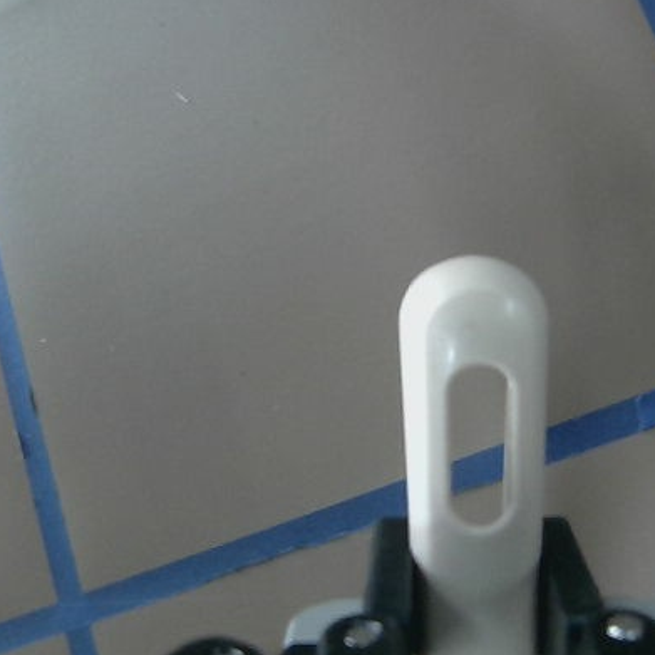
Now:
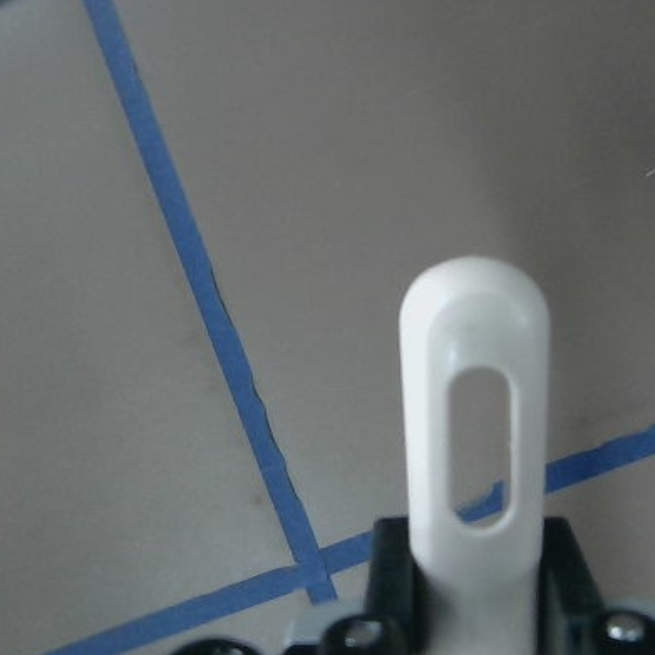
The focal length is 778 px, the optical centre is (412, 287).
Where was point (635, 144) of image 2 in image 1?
out of view
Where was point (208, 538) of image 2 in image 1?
out of view
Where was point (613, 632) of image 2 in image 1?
on the gripper
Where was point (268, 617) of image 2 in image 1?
out of view
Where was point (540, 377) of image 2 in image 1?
moved
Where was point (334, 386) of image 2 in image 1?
out of view
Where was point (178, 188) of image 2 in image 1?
out of view
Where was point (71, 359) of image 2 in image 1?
out of view
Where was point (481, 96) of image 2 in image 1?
out of view
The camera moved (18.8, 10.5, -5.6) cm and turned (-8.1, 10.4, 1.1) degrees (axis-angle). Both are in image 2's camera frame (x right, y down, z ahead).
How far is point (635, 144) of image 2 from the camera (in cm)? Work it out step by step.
In image 1: out of view, so can't triangulate
Depth by eye ≈ 26.8 cm
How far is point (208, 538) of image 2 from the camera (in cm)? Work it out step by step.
In image 1: out of view, so can't triangulate
Depth by eye ≈ 28.1 cm
